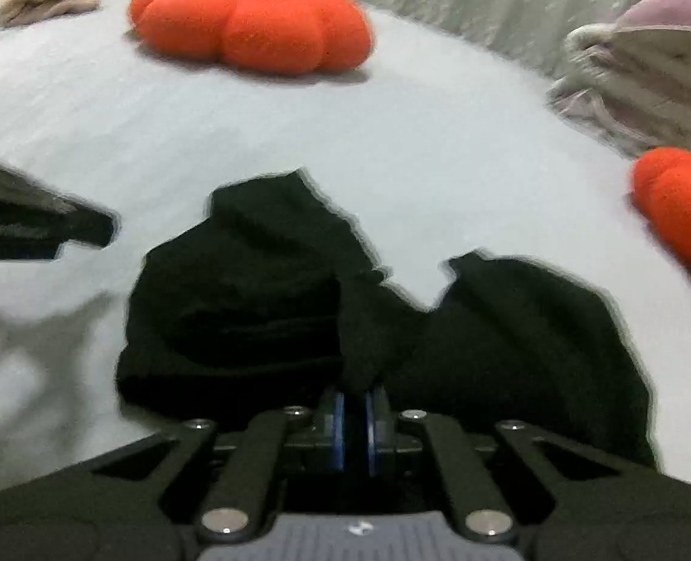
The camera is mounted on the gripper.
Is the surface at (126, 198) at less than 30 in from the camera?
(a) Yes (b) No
(a)
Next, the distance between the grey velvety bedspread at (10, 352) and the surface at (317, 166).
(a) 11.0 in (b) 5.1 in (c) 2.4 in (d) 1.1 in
(a)
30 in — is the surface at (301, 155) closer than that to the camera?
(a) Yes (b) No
(a)
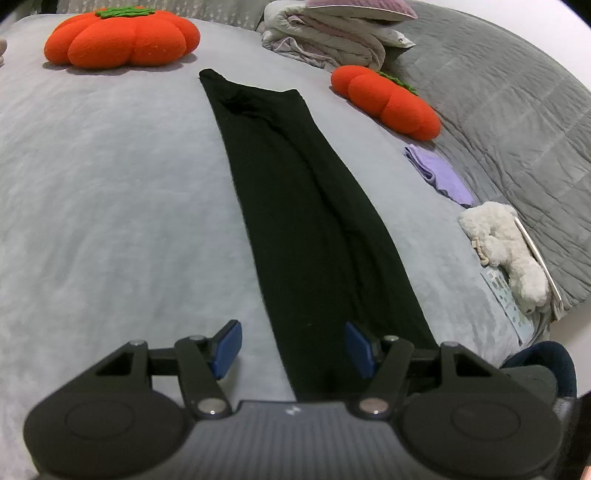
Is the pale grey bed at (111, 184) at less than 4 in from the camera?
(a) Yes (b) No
(b)
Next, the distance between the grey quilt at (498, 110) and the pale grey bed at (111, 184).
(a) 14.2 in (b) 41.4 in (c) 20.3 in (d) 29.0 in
(b)
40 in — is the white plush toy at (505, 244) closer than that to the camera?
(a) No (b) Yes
(b)
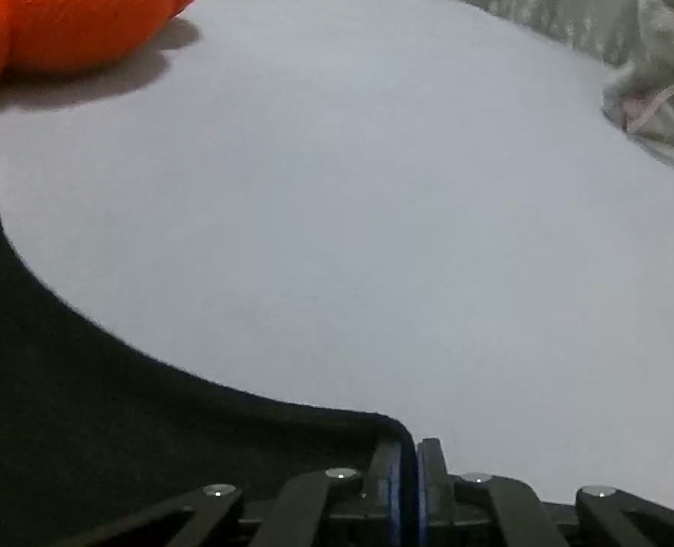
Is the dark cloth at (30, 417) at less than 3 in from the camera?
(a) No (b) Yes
(a)
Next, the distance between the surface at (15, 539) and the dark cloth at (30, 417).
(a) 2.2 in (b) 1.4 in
(b)
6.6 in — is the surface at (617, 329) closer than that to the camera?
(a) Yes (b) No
(b)
